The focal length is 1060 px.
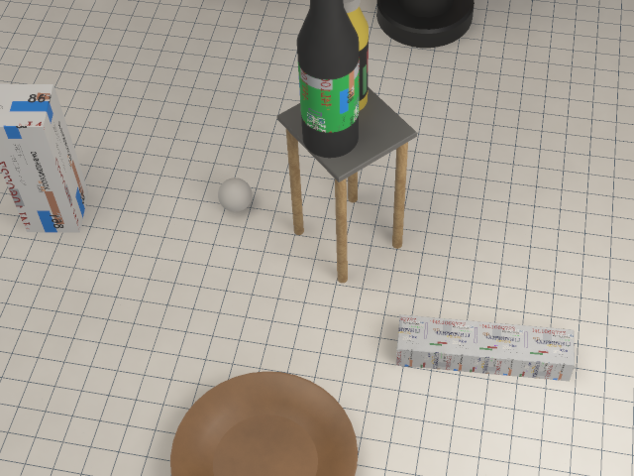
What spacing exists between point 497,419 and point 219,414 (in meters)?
0.304

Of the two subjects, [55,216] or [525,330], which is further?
[55,216]

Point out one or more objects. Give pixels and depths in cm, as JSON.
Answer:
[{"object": "ball", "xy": [235, 194], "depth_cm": 131.1}, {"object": "box", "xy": [40, 160], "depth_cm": 121.9}]

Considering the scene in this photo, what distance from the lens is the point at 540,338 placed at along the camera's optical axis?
1.178m

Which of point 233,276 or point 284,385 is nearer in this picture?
point 284,385

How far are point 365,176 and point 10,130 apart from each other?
447 mm

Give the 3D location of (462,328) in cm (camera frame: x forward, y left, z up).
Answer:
(118.8, -16.2, -10.1)

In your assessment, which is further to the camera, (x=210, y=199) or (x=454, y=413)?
(x=210, y=199)

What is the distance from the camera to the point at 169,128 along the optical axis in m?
1.431

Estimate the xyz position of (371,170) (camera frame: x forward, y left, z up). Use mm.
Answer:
(1377, -71, 88)

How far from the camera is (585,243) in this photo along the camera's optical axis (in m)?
1.298

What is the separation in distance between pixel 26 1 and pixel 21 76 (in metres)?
0.159

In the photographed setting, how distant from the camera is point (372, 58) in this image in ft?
4.918

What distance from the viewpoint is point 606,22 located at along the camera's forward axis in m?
1.527

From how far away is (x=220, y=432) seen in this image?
1157mm

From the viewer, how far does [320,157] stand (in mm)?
1120

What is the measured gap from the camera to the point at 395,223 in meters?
1.263

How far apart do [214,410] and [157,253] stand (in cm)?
23.9
